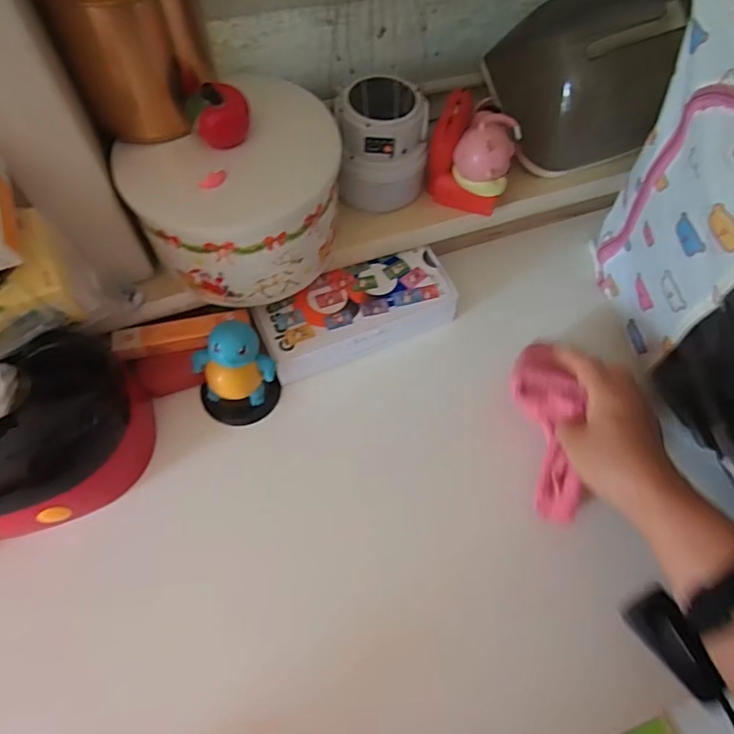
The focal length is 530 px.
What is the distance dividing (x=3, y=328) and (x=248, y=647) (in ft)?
1.033

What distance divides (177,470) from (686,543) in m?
0.396

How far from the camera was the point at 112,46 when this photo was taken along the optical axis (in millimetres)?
354

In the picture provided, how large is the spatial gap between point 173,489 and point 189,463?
0.026 meters

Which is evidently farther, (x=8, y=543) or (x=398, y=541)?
(x=398, y=541)

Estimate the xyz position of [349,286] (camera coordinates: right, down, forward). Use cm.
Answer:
(-1.7, -7.7, 51.0)

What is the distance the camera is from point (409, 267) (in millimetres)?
523

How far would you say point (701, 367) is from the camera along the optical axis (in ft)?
1.361

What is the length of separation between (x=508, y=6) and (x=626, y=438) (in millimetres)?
419

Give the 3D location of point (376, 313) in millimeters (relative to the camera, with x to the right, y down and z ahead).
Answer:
(8, -50, 497)

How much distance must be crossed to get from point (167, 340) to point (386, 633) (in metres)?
0.326

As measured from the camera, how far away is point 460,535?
1.651 feet

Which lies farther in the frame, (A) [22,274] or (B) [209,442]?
(B) [209,442]

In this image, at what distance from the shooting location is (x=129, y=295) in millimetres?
460

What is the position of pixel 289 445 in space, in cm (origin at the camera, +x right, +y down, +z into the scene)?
(-7.4, 7.5, 50.4)

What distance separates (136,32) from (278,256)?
169 mm

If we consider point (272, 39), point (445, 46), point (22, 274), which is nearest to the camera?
point (22, 274)

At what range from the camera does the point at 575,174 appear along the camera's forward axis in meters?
0.515

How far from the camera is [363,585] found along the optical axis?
1.608ft

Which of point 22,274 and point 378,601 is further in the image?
point 378,601

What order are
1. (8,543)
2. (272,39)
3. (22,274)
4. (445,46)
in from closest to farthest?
1. (22,274)
2. (8,543)
3. (272,39)
4. (445,46)

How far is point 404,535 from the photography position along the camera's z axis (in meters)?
0.504

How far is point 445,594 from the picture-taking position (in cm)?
48.9
